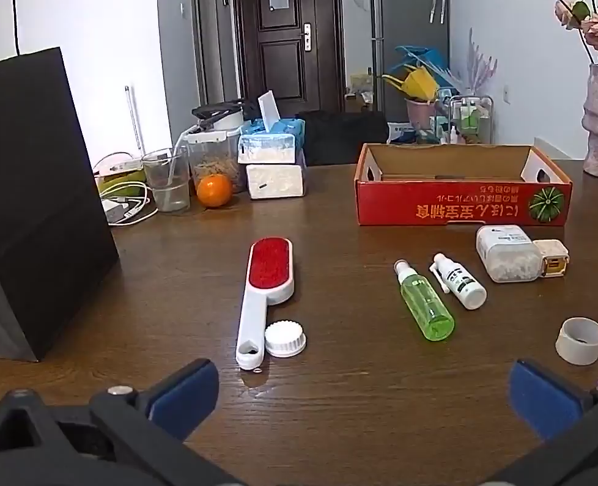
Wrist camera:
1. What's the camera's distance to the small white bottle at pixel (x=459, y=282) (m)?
approx. 0.472 m
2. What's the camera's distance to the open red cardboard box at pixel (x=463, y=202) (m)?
approx. 0.633 m
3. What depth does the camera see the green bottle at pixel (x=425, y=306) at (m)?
approx. 0.432 m
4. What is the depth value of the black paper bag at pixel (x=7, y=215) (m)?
approx. 0.423 m
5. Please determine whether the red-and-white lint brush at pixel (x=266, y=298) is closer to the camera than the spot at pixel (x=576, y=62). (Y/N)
Y
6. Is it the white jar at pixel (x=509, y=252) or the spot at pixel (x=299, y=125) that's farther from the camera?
the spot at pixel (x=299, y=125)
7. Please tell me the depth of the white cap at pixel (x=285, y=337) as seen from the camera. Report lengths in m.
approx. 0.436 m
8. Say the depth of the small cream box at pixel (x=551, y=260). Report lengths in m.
approx. 0.488 m
